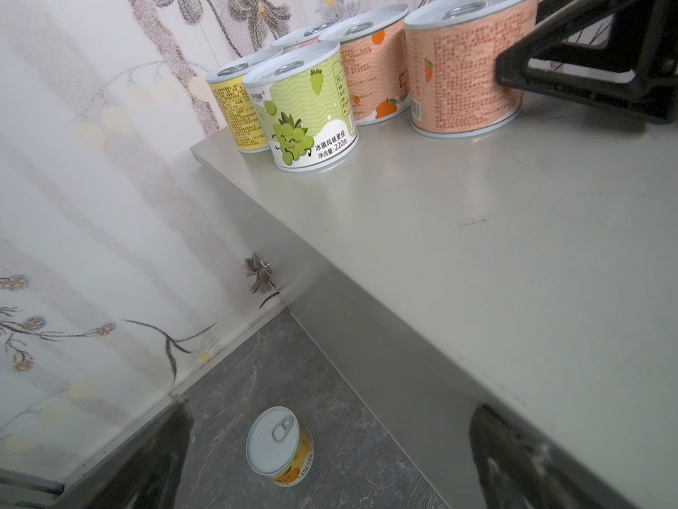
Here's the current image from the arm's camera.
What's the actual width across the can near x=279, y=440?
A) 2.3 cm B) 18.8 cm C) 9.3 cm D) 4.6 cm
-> C
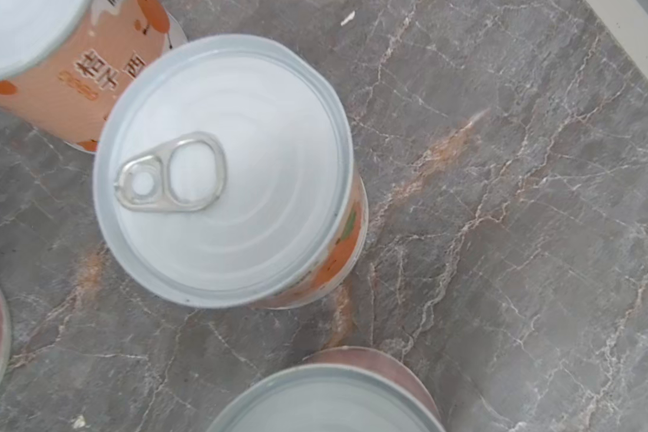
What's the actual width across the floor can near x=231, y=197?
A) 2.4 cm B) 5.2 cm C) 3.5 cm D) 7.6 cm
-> D
